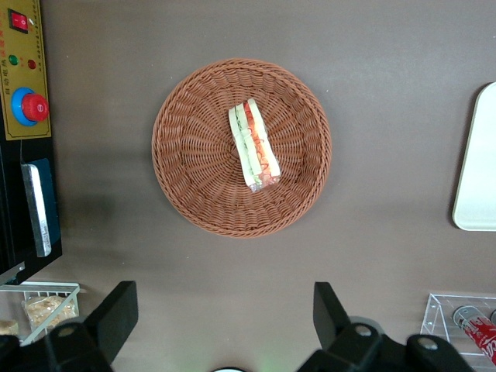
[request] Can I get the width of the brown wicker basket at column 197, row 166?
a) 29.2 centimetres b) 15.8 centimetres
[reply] a) 29.2 centimetres
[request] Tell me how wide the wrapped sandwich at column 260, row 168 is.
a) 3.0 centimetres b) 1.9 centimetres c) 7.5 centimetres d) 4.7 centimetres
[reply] d) 4.7 centimetres
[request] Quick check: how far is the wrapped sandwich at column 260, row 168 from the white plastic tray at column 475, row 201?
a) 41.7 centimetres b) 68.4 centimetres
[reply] a) 41.7 centimetres
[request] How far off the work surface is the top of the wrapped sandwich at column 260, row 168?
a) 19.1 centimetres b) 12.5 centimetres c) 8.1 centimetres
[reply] b) 12.5 centimetres
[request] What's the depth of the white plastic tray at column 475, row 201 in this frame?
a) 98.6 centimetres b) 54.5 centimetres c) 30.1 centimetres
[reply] b) 54.5 centimetres
